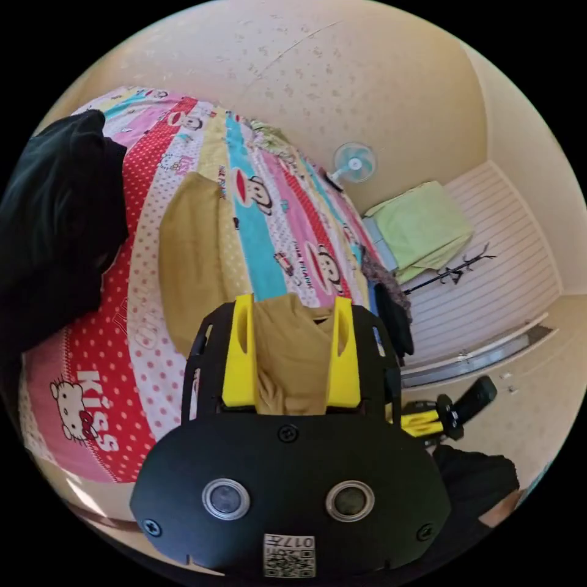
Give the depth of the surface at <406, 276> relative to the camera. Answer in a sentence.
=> The distance between the lens and the surface at <406, 276> is 181.9 cm.
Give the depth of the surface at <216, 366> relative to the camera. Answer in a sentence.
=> The distance between the lens and the surface at <216, 366> is 7.2 cm.
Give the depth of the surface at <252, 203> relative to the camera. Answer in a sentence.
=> The distance between the lens and the surface at <252, 203> is 42.5 cm.
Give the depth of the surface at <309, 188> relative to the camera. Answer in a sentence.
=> The distance between the lens and the surface at <309, 188> is 80.4 cm.
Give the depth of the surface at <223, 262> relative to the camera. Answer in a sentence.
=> The distance between the lens and the surface at <223, 262> is 28.8 cm.
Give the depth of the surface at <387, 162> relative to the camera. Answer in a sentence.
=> The distance between the lens and the surface at <387, 162> is 124.8 cm.
